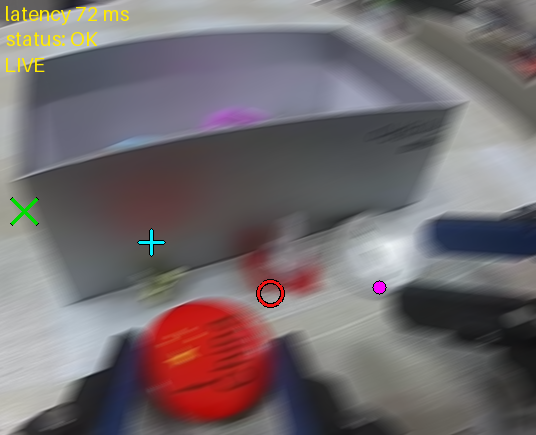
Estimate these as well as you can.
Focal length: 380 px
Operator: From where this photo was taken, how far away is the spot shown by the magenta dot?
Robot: 15.6 centimetres
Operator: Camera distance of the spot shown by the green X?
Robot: 16.0 centimetres
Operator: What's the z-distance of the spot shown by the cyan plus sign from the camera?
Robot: 12.9 centimetres
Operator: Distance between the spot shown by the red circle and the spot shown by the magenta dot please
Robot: 4.7 centimetres
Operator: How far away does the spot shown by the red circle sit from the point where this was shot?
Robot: 14.9 centimetres
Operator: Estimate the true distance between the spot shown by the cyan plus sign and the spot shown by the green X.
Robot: 8.5 centimetres
